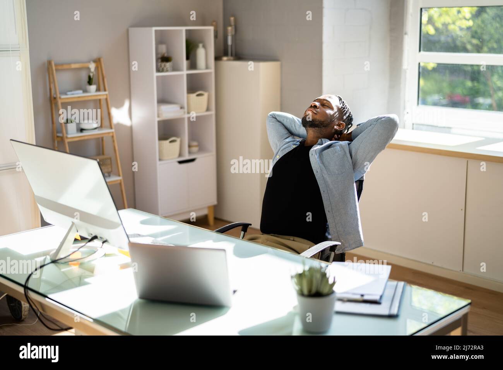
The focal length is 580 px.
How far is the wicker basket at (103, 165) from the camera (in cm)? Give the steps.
Endpoints: (95, 155), (109, 176)
Real size ≈ 18.2 cm
Size in the image = sqrt((109 - 95)^2 + (176 - 155)^2) = 25 px
Distance from the camera = focal length * real size / size in the image = 580 * 18.2 / 25 = 422.2 cm
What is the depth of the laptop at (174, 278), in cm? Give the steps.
Endpoints: (132, 270), (229, 278)
Real size ≈ 28.5 cm
Size in the image = sqrt((229 - 132)^2 + (278 - 270)^2) = 97 px
Distance from the camera = focal length * real size / size in the image = 580 * 28.5 / 97 = 170.4 cm
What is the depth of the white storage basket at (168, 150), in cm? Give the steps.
Endpoints: (169, 137), (169, 159)
Real size ≈ 17.4 cm
Size in the image = 159 - 137 = 22 px
Distance from the camera = focal length * real size / size in the image = 580 * 17.4 / 22 = 458.7 cm
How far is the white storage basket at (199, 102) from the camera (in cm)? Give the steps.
Endpoints: (197, 91), (197, 113)
Real size ≈ 18.0 cm
Size in the image = 113 - 91 = 22 px
Distance from the camera = focal length * real size / size in the image = 580 * 18.0 / 22 = 474.5 cm
